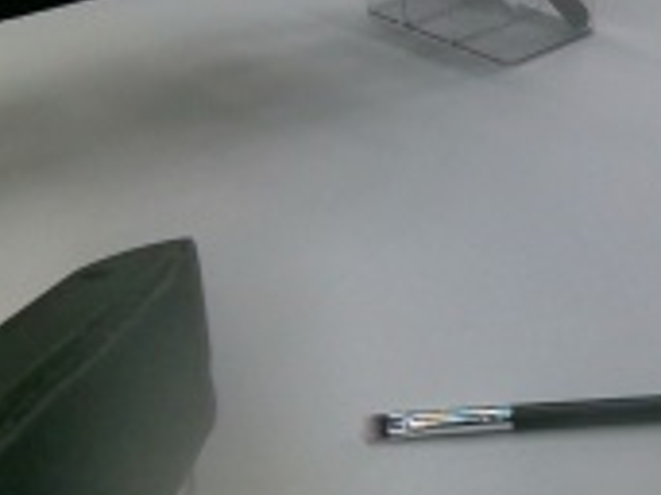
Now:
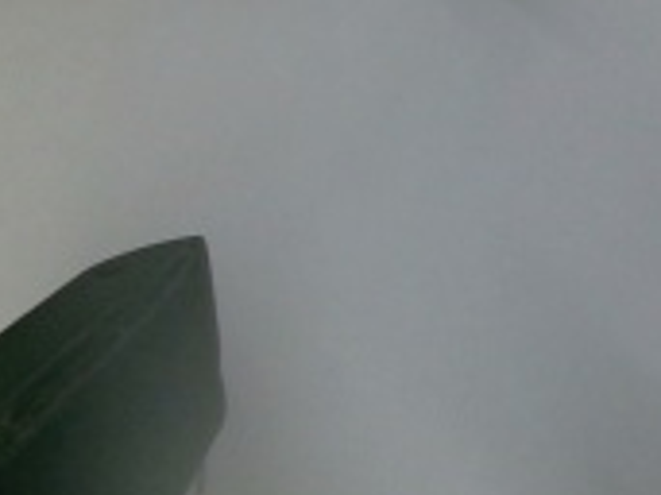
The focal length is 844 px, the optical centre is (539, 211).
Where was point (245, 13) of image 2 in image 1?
[315, 126]
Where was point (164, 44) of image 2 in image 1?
[254, 149]
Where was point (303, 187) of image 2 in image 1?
[397, 210]
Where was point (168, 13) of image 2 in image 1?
[251, 133]
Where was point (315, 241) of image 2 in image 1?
[418, 237]
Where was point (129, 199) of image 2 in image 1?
[255, 236]
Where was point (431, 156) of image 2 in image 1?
[493, 180]
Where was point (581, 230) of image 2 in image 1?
[625, 202]
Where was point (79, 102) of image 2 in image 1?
[193, 189]
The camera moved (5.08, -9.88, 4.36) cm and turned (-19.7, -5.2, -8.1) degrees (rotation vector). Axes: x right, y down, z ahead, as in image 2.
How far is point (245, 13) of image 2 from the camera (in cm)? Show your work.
Match in image 1: (315, 126)
Lens distortion: small
Without the rotation = (315, 126) rotated by (19.7, 5.2, 8.1) degrees = (414, -214)
Parallax in y = -214 − 13 = -227 px
Pixels from centre = -214 − 211 = -425 px
Depth = (focal length × move down − pixels from centre × move ahead) ÷ parallax = (844 × (-9.88) − (-425) × 4.36) ÷ (-227) = (-8338.72 − (-1853)) ÷ (-227) = -6485.72 ÷ (-227) = 28.6 cm
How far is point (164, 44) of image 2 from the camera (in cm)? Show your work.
Match in image 1: (254, 149)
Lens distortion: small
Without the rotation = (254, 149) rotated by (19.7, 5.2, 8.1) degrees = (348, -195)
Parallax in y = -195 − 44 = -239 px
Pixels from centre = -195 − 211 = -406 px
Depth = (focal length × move down − pixels from centre × move ahead) ÷ parallax = (844 × (-9.88) − (-406) × 4.36) ÷ (-239) = (-8338.72 − (-1770.16)) ÷ (-239) = -6568.56 ÷ (-239) = 27.5 cm
